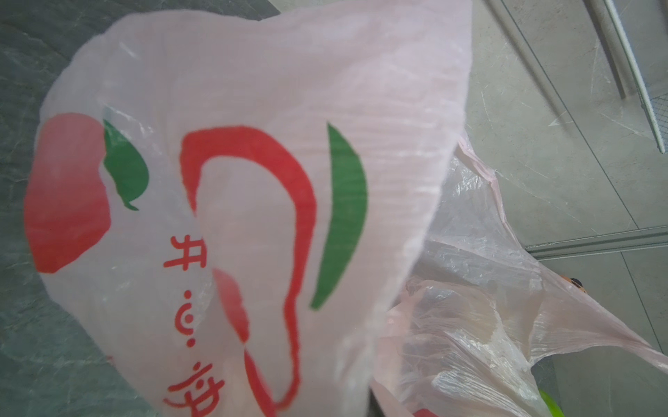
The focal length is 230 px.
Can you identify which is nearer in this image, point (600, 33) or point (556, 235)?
point (600, 33)

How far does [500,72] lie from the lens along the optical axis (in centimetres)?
39.0

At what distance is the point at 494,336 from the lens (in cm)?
16.1

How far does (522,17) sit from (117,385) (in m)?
0.582

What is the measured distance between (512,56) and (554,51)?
2.09 inches

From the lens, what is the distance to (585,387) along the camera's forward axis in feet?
1.839

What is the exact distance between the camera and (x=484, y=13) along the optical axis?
33.3cm

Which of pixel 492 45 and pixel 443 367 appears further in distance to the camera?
pixel 492 45

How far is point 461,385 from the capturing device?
0.147 m

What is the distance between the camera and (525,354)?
0.534 feet

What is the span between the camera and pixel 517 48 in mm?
358

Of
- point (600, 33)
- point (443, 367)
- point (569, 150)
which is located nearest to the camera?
point (443, 367)

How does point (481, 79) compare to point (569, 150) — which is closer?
point (481, 79)

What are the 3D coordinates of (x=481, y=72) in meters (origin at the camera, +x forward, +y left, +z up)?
(0.395, -0.252, 0.206)

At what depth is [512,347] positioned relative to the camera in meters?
0.155

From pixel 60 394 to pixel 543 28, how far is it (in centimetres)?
62.1

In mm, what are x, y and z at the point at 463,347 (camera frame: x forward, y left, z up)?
(158, -88, -93)

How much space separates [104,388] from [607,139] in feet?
2.531

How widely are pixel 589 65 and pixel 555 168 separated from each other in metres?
0.229

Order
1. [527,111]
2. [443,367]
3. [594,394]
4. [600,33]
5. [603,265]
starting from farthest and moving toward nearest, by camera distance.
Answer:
[603,265] > [594,394] > [527,111] > [600,33] > [443,367]

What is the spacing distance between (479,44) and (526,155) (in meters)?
0.276

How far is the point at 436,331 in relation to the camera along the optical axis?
172 millimetres

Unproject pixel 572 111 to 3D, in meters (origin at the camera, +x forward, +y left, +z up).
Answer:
(0.415, -0.428, 0.152)
